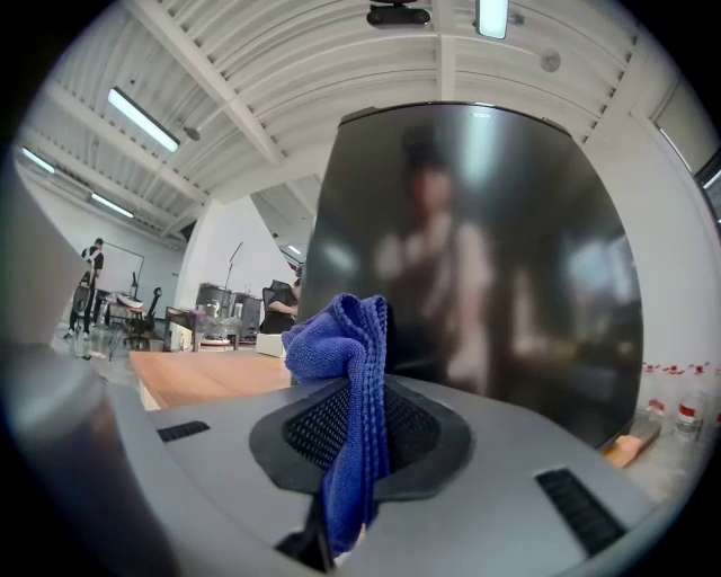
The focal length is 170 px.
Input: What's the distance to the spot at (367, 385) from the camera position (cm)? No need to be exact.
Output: Approx. 9 cm
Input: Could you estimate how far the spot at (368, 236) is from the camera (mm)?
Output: Approx. 137 mm
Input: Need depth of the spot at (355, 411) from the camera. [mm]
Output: Approx. 86 mm
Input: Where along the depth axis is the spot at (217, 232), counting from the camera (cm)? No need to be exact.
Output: Approx. 224 cm
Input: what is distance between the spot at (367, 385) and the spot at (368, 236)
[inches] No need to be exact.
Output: Approx. 4 in
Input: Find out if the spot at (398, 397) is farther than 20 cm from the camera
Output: No
